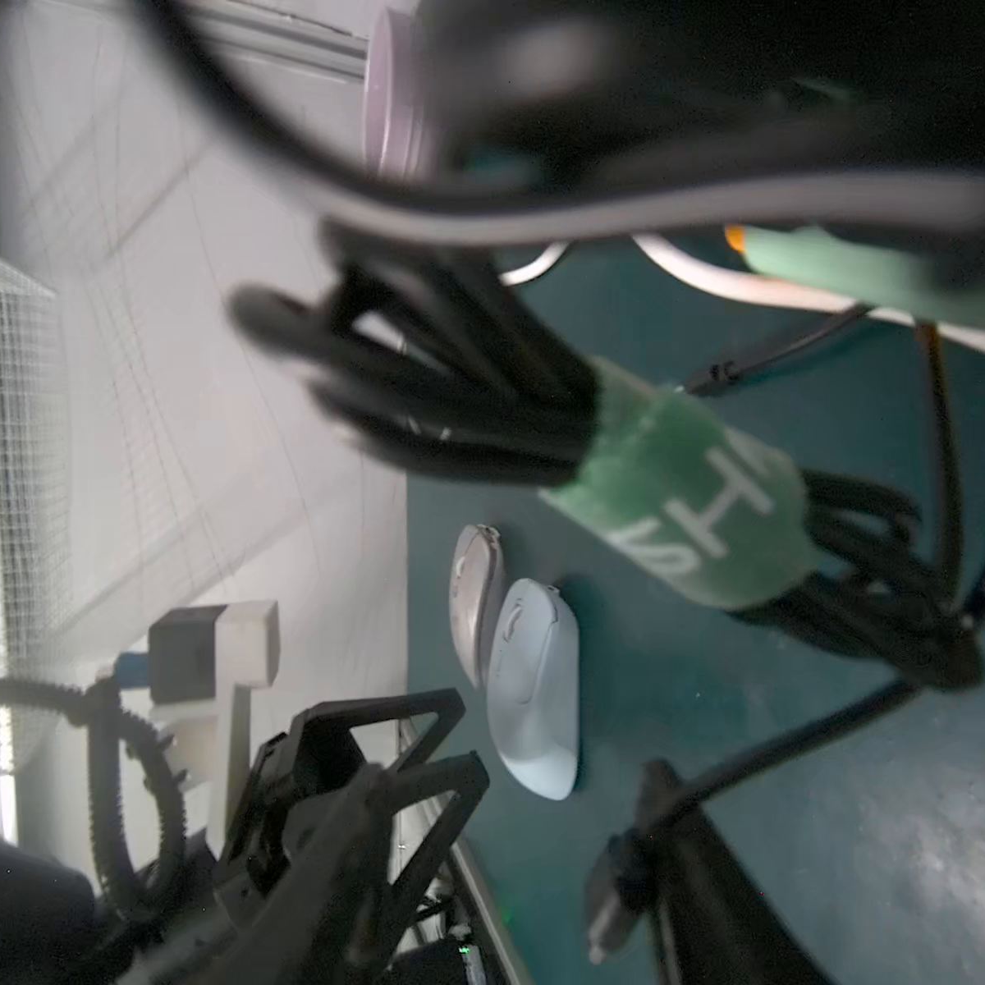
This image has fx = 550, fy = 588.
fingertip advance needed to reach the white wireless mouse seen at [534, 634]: 0.148 m
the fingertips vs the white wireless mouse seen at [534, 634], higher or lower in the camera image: Lower
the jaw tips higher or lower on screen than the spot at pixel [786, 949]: Higher
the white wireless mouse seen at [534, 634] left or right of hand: Right
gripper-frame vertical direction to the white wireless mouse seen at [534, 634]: Down
